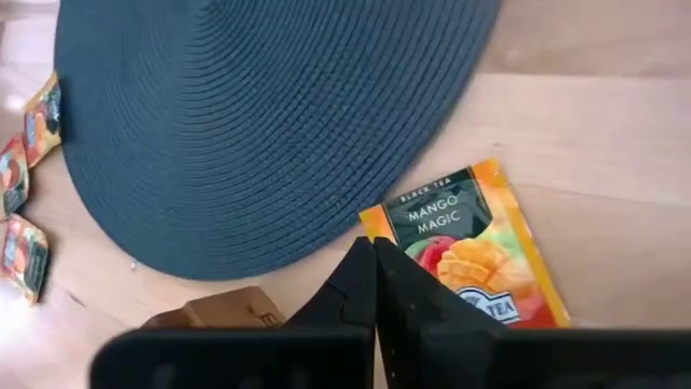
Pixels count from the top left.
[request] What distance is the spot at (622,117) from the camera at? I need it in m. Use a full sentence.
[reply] In camera coordinates, the spot at (622,117) has a depth of 0.130 meters.
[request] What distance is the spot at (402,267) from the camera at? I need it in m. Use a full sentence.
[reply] In camera coordinates, the spot at (402,267) has a depth of 0.080 meters.
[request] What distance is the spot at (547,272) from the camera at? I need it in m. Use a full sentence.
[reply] In camera coordinates, the spot at (547,272) has a depth of 0.136 meters.
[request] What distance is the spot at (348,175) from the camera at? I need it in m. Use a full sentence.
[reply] In camera coordinates, the spot at (348,175) has a depth of 0.179 meters.
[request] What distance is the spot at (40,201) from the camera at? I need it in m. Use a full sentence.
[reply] In camera coordinates, the spot at (40,201) has a depth of 0.321 meters.
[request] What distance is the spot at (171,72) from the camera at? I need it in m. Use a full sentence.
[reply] In camera coordinates, the spot at (171,72) has a depth of 0.248 meters.
